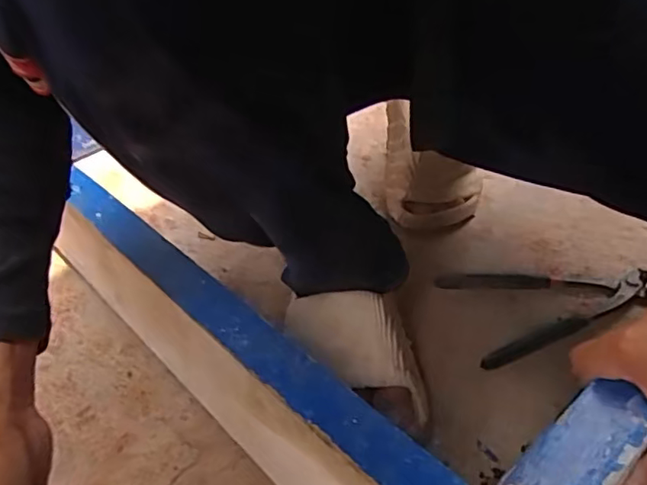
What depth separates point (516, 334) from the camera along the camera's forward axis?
598mm

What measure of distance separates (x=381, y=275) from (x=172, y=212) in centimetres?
41.6

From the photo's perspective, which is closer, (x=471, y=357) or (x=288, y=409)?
(x=288, y=409)

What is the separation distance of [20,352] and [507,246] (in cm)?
56.9

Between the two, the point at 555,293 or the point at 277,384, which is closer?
the point at 277,384

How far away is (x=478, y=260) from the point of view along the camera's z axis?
69.1cm

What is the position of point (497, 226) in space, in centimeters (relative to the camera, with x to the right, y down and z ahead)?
(22.2, -2.1, 74.6)

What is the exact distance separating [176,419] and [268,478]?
11.3 centimetres

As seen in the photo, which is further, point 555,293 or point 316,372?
point 555,293

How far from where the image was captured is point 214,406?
50.5 cm

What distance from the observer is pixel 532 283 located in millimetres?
645

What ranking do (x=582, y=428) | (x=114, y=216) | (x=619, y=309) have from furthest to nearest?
1. (x=619, y=309)
2. (x=114, y=216)
3. (x=582, y=428)

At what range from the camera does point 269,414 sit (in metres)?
0.398

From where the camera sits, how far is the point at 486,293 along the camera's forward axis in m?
0.643

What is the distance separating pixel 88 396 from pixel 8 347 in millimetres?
308

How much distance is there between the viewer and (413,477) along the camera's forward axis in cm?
33.3

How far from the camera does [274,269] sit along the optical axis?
69.9cm

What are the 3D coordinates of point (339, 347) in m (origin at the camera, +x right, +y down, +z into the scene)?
(0.014, 0.095, 0.518)

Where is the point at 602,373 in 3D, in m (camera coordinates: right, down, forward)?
(0.177, 0.083, 0.377)

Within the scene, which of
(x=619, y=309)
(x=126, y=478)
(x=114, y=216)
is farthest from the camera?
(x=619, y=309)

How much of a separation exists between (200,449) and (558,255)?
458 millimetres

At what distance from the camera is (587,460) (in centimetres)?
33.8

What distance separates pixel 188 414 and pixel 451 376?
257 mm
